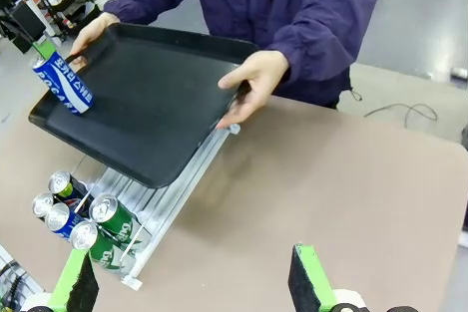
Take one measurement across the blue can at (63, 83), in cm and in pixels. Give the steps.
Actual span ≈ 5.4 cm
Edge pixels: (52, 93), (75, 73)
Apparent span = √((75 − 52)² + (93 − 73)²) = 30 px
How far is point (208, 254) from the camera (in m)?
0.603
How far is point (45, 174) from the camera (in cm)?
85.9
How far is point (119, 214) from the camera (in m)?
0.553
